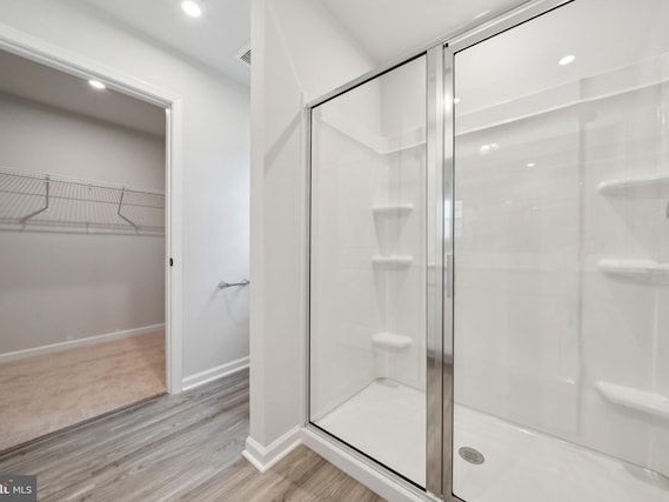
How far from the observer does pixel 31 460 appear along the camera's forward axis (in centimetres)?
134

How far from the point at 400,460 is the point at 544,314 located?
3.62ft

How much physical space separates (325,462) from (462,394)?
968mm

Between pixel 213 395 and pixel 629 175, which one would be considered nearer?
pixel 629 175

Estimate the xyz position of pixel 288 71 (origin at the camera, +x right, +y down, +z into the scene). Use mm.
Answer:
(-249, -966, 1455)

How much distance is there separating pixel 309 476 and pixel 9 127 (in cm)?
392

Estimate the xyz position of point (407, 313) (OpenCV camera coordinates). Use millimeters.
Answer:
(543, 467, 2044)

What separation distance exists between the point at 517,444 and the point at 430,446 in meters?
0.68

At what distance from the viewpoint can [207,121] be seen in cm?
219

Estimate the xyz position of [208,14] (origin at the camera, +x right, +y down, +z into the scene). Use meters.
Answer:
(-0.81, -1.52, 1.73)

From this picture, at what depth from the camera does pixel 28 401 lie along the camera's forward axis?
186 centimetres

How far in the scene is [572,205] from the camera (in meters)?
1.44

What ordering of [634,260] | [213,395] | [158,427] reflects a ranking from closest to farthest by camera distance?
[634,260]
[158,427]
[213,395]

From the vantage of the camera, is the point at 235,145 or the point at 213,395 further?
the point at 235,145

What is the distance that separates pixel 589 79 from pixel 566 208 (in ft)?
2.13

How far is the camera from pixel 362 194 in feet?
6.30

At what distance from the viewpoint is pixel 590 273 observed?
141 cm

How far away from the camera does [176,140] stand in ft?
6.54

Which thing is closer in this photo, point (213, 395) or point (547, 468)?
point (547, 468)

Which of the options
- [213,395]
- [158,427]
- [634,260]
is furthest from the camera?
[213,395]

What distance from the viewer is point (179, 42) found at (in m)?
1.96

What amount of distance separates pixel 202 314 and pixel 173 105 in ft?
5.27

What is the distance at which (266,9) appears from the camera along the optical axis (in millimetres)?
1322
